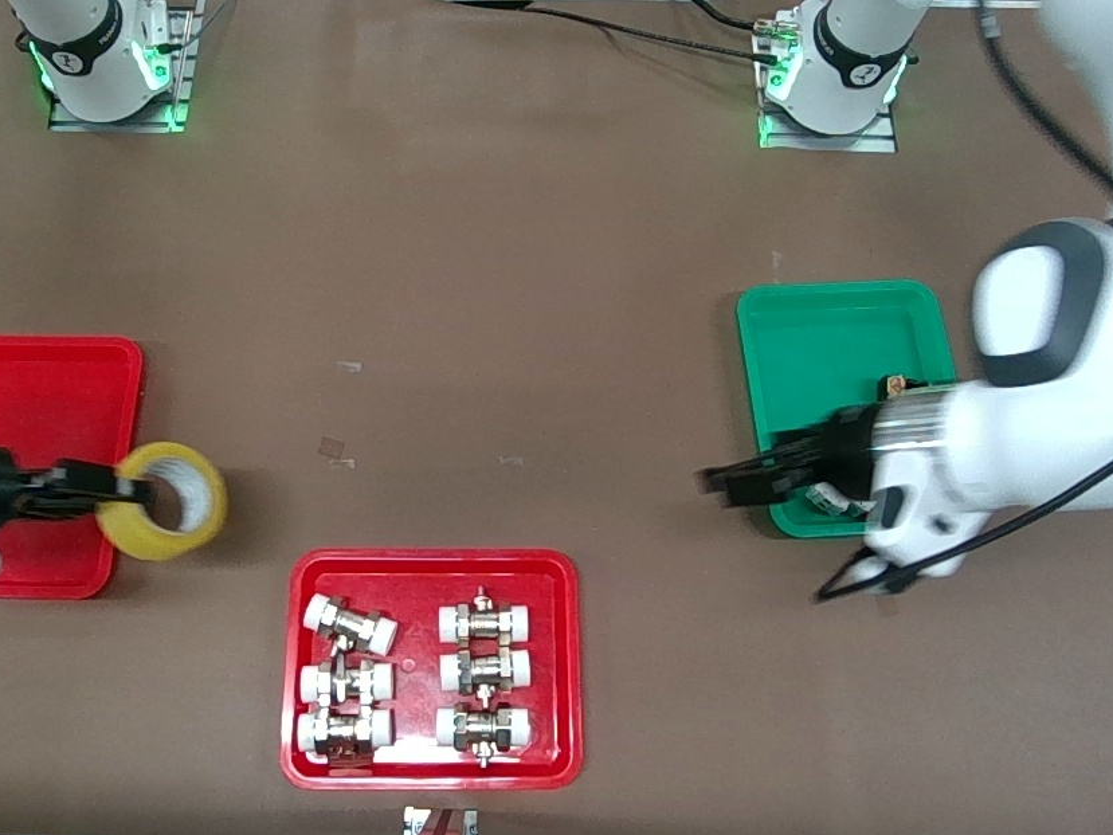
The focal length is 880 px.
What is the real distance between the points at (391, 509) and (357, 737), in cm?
27.0
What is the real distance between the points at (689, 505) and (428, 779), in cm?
44.8
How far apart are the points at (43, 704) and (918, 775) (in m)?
1.00
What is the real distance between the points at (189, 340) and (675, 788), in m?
0.82
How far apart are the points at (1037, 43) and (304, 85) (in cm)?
109.9
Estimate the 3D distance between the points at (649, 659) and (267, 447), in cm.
53.4
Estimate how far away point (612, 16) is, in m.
1.32
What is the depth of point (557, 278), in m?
1.19
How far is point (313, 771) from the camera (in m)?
0.97
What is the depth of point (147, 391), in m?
1.13
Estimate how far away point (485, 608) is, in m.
1.01
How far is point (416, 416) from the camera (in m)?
1.12
